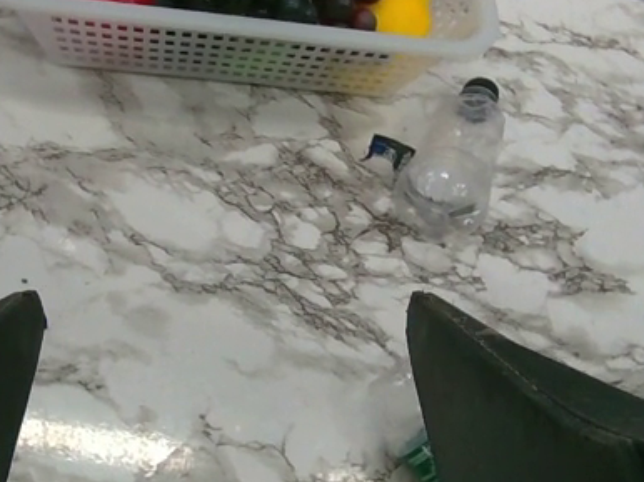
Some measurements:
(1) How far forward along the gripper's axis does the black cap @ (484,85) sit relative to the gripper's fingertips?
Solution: About 33.6 cm
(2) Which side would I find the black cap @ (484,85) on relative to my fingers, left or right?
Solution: Right
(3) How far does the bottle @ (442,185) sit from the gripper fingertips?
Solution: About 31.2 cm
